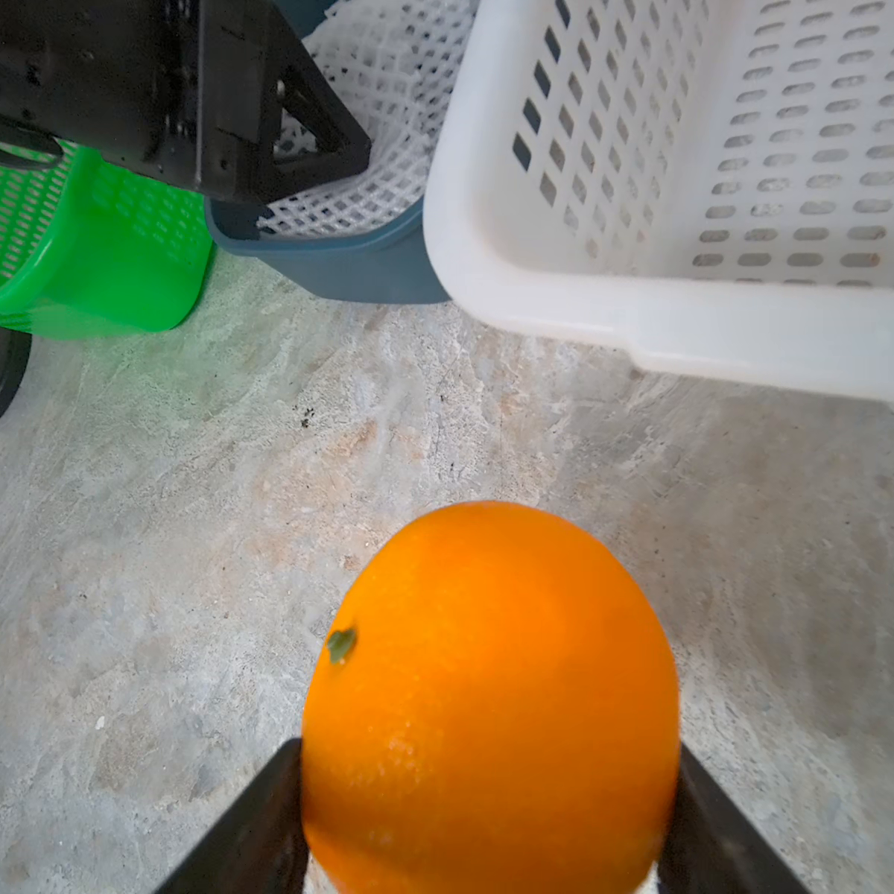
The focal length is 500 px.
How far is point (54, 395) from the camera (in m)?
0.442
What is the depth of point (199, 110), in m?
0.193
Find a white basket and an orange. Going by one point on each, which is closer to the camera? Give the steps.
White basket: at (696, 162), depth ≈ 20.2 cm
Orange: at (492, 718), depth ≈ 7.2 cm
Depths: 7.2 < 20.2
Answer: orange
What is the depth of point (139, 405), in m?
0.373
